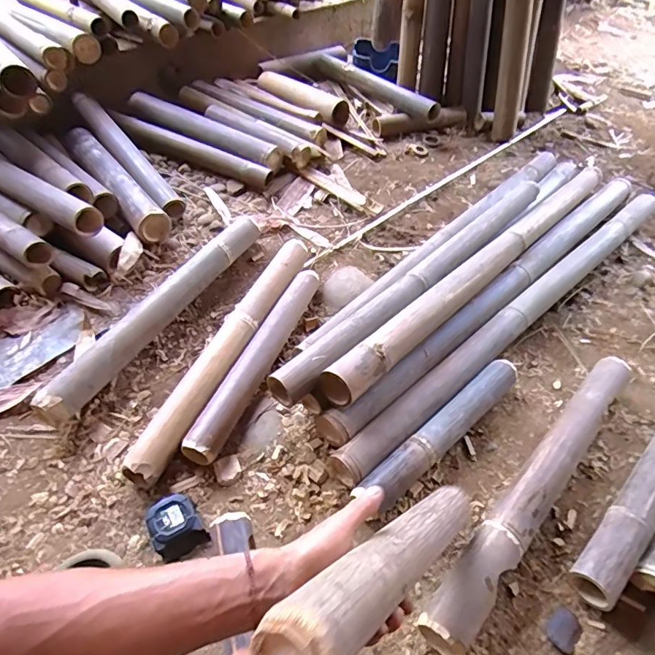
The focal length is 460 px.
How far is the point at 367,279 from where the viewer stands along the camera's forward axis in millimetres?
1043

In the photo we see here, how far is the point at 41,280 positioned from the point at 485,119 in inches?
56.03

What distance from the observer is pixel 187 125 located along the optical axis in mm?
1341

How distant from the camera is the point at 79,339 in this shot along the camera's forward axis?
86.7 centimetres

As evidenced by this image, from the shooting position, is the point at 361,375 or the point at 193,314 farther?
the point at 193,314

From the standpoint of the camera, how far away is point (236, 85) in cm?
153.9

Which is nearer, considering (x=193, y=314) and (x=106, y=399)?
(x=106, y=399)

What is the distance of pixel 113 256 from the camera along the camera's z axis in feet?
3.144

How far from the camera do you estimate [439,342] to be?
86.6cm

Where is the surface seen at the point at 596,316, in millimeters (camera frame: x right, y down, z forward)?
(596, -24, 1028)

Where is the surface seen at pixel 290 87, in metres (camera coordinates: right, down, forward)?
(-0.124, -0.796, 1.544)

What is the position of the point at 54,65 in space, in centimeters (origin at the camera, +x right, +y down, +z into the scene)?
(-60.9, -58.4, 103.4)

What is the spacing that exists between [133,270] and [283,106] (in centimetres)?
78.5

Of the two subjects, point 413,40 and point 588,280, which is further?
point 413,40

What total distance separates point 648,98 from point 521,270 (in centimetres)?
152.6

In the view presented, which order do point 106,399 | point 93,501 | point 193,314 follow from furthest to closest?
point 193,314
point 106,399
point 93,501

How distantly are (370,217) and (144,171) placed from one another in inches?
22.80

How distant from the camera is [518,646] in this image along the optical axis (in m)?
0.608

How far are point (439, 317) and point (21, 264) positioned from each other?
807 millimetres

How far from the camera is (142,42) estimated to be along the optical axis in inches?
52.85

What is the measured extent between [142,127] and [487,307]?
1.000 meters

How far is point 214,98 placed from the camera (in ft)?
4.734

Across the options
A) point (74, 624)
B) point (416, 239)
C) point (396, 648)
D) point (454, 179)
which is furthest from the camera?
point (454, 179)
